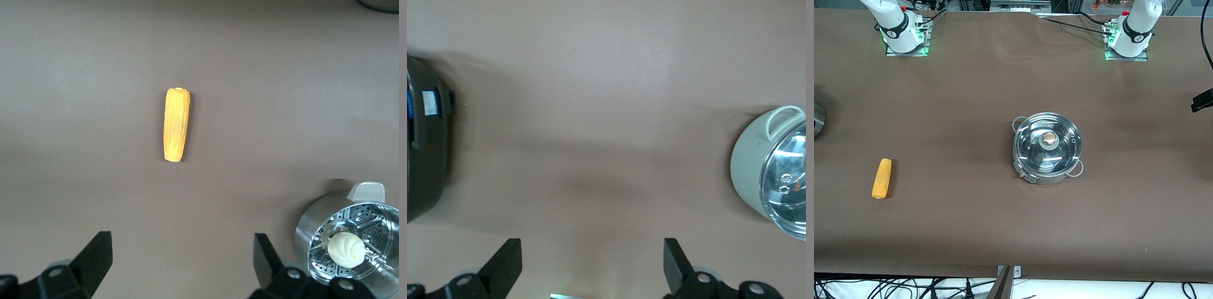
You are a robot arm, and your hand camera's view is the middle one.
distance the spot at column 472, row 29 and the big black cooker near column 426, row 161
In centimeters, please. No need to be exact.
Straight line: 29 centimeters.

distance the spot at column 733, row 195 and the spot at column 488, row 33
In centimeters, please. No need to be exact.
Straight line: 66 centimeters.

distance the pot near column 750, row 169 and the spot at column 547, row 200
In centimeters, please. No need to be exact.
Straight line: 45 centimeters.

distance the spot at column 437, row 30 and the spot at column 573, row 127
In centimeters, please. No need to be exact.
Straight line: 35 centimeters.

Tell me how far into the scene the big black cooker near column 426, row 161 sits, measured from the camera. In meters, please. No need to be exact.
I'd estimate 0.46 meters.

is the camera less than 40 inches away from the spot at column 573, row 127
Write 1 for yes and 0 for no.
1

